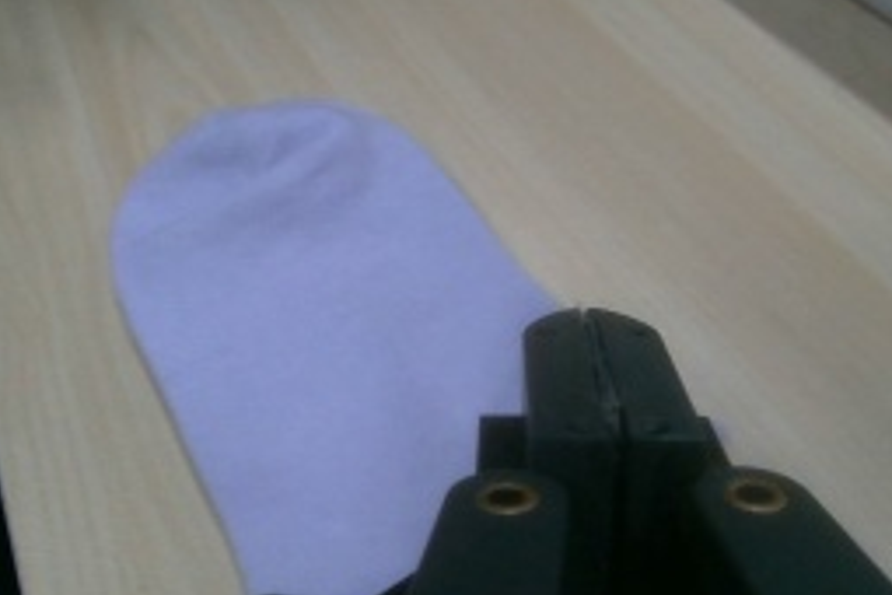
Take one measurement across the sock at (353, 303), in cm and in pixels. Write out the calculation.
Physical span ≈ 8.8 cm
Edge pixels: (185, 443), (471, 207)
Apparent span = √((471 − 185)² + (443 − 207)²) = 371 px
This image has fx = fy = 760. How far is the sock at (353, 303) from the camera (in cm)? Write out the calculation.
Depth = focal length × physical span ÷ apparent span = 760 × 8.8 ÷ 371 = 18.0 cm
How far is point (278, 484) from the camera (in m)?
0.157
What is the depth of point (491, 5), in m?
0.243
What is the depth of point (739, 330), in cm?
17.1
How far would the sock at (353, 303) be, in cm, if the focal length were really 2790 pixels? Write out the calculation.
Depth = focal length × physical span ÷ apparent span = 2790 × 8.8 ÷ 371 = 66.2 cm
